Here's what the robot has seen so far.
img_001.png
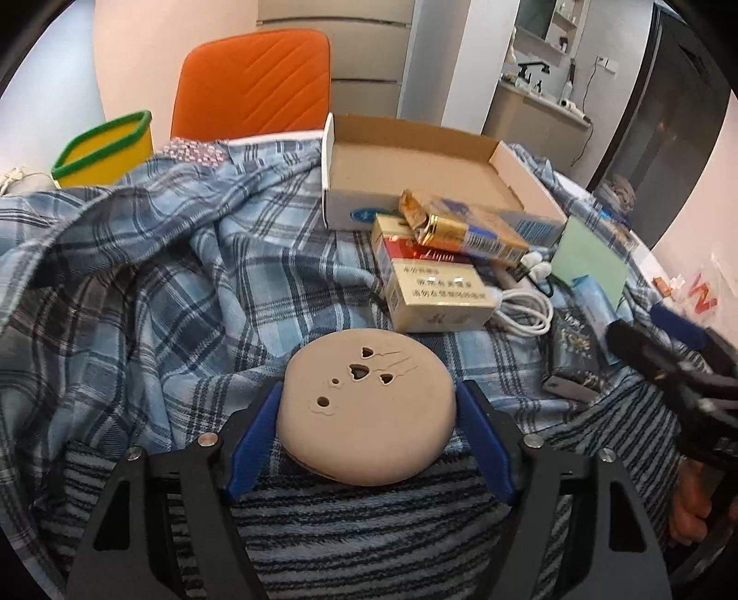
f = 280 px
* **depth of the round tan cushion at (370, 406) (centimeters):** 10
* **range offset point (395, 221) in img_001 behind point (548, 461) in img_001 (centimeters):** 13
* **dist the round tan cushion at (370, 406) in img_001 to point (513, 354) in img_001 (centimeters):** 13
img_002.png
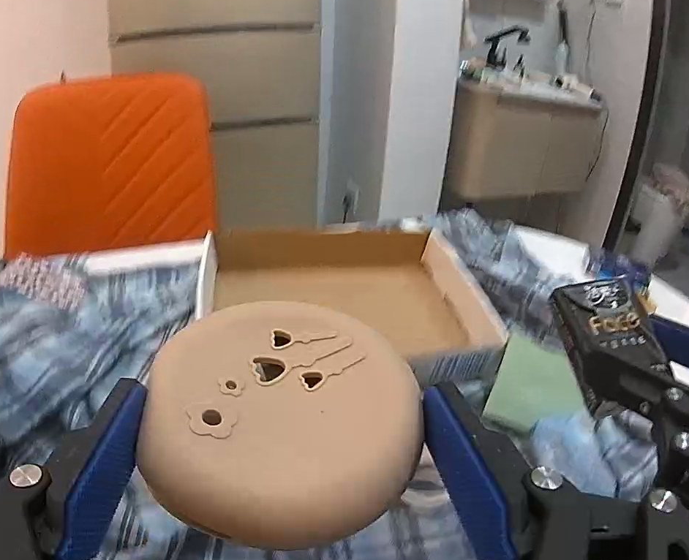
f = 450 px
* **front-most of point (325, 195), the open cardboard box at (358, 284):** open cardboard box at (358, 284)
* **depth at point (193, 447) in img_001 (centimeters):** 6
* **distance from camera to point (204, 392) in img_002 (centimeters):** 11
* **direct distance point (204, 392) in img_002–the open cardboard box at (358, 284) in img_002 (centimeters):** 35
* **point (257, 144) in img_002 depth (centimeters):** 110
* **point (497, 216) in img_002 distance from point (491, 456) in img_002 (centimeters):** 234
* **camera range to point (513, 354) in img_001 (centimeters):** 18
